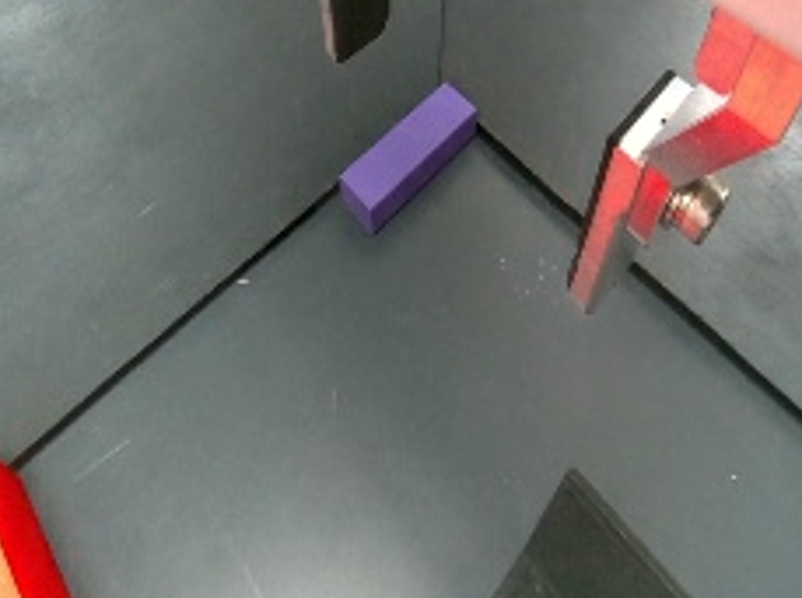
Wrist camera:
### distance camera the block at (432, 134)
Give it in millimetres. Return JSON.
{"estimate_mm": 376}

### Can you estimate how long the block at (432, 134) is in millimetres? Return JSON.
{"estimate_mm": 102}

